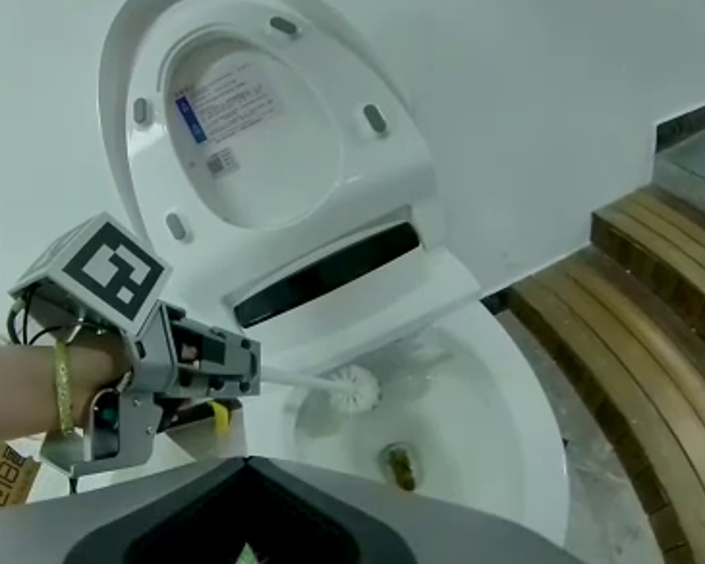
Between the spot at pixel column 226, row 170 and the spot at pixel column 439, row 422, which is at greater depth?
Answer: The spot at pixel column 439, row 422 is further away.
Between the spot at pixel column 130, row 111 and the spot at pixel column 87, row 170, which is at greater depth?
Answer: The spot at pixel column 87, row 170 is further away.
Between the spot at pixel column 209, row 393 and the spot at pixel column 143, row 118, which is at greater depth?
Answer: The spot at pixel column 143, row 118 is further away.
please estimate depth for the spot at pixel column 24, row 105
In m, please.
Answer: 0.295 meters or so.
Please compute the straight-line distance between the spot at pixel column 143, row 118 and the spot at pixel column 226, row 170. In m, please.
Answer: 0.146 meters or so.
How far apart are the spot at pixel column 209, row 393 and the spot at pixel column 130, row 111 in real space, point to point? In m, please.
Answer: Roughly 0.406 meters in a straight line.
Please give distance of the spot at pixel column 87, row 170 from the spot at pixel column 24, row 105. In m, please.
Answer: 0.207 meters or so.
